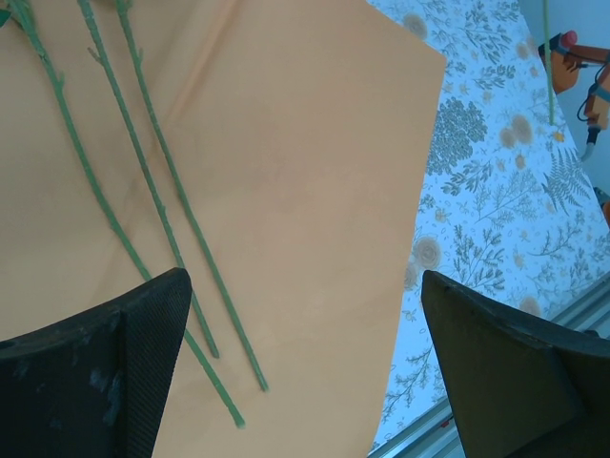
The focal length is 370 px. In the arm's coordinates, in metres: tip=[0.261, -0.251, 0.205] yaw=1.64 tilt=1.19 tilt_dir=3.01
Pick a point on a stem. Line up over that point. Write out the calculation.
Stem: at (204, 247)
Going straight down, the gripper lands at: (210, 306)
Gap right in the picture ≈ -0.009 m
Gap up in the picture ≈ 0.050 m
Picture right, in the arm's axes = (cos(yaw), sin(yaw)) = (cos(1.64), sin(1.64)) = (-0.069, 0.998)
Picture up, in the arm's axes = (-sin(yaw), cos(yaw)) = (-0.998, -0.069)
Move = gap right * picture right + gap up * picture up = -0.009 * (-0.069, 0.998) + 0.050 * (-0.998, -0.069) = (-0.049, -0.012) m
Goal = tip + move = (0.261, -0.251) + (-0.049, -0.012) = (0.212, -0.263) m
Length of the move = sqrt((-0.049)^2 + (-0.012)^2) = 0.050 m
Lined up to begin with (within 0.02 m)? 0.050 >= 0.02, so no
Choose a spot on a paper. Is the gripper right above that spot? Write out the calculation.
Paper: at (295, 105)
Going straight down, the gripper lands at: (210, 306)
Gap right in the picture ≈ 0.073 m
Gap up in the picture ≈ 0.207 m
Picture right, in the arm's axes = (cos(yaw), sin(yaw)) = (cos(1.64), sin(1.64)) = (-0.069, 0.998)
Picture up, in the arm's axes = (-sin(yaw), cos(yaw)) = (-0.998, -0.069)
Move = gap right * picture right + gap up * picture up = 0.073 * (-0.069, 0.998) + 0.207 * (-0.998, -0.069) = (-0.212, 0.059) m
Goal = tip + move = (0.261, -0.251) + (-0.212, 0.059) = (0.049, -0.192) m
Length of the move = sqrt((-0.212)^2 + 0.059^2) = 0.220 m
Lined up (within 0.02 m)? 0.220 >= 0.02, so no
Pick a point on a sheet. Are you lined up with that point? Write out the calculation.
Sheet: at (511, 224)
Going straight down, the gripper lands at: (210, 306)
Gap right in the picture ≈ 0.392 m
Gap up in the picture ≈ 0.119 m
Picture right, in the arm's axes = (cos(yaw), sin(yaw)) = (cos(1.64), sin(1.64)) = (-0.069, 0.998)
Picture up, in the arm's axes = (-sin(yaw), cos(yaw)) = (-0.998, -0.069)
Move = gap right * picture right + gap up * picture up = 0.392 * (-0.069, 0.998) + 0.119 * (-0.998, -0.069) = (-0.146, 0.383) m
Goal = tip + move = (0.261, -0.251) + (-0.146, 0.383) = (0.115, 0.132) m
Length of the move = sqrt((-0.146)^2 + 0.383^2) = 0.410 m
Lined up (within 0.02 m)? 0.410 >= 0.02, so no
